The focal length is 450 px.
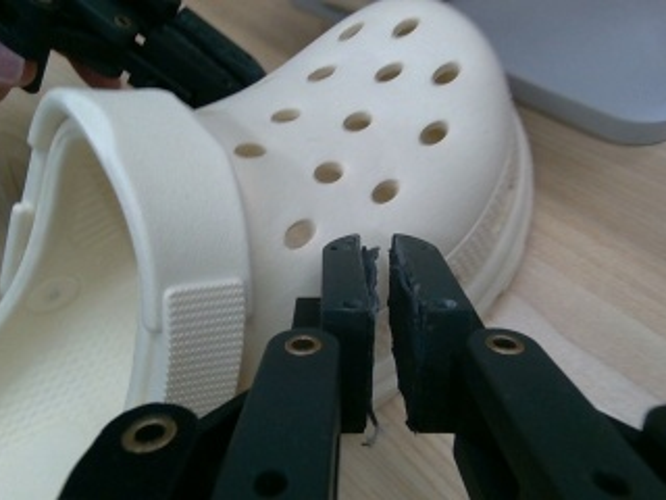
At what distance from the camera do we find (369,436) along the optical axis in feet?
0.494

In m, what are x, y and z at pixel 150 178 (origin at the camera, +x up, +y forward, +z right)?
(0.014, 0.087, -0.035)

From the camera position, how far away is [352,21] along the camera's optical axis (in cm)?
15.7

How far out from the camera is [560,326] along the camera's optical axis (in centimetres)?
15.2

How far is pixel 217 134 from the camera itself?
123 mm

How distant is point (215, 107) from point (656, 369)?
0.524 ft

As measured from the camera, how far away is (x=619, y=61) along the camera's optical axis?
18.7 centimetres

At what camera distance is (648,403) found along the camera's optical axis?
13.5 cm

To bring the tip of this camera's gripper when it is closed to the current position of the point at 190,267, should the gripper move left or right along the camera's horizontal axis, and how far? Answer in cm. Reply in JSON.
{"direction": "left", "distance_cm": 3.8}

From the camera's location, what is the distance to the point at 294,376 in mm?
62

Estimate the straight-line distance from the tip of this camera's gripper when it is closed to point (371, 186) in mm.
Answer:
26

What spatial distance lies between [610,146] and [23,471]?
23.7 cm

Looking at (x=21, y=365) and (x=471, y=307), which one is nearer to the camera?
(x=471, y=307)

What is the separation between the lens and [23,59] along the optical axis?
0.464 ft

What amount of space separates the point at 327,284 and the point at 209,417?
0.029 metres

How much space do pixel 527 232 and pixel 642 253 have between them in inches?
1.52

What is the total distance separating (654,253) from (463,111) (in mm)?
89

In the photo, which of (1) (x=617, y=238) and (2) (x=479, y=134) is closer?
(2) (x=479, y=134)

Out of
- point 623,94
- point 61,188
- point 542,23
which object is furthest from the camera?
point 542,23

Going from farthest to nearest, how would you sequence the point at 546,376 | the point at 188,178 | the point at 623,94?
the point at 623,94
the point at 188,178
the point at 546,376

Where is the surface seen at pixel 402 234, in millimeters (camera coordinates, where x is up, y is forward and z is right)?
(4, 102, 16)

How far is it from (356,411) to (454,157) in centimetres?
8.1

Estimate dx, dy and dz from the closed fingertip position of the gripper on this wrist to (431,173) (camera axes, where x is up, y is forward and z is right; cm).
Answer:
(2.8, 1.3, 1.7)

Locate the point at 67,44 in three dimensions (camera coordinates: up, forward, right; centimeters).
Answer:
(6.4, 14.2, -8.3)

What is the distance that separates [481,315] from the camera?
158 millimetres

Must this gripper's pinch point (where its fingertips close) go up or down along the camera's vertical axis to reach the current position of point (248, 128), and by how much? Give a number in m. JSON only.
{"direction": "up", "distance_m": 0.041}

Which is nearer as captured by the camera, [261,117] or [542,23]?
[261,117]
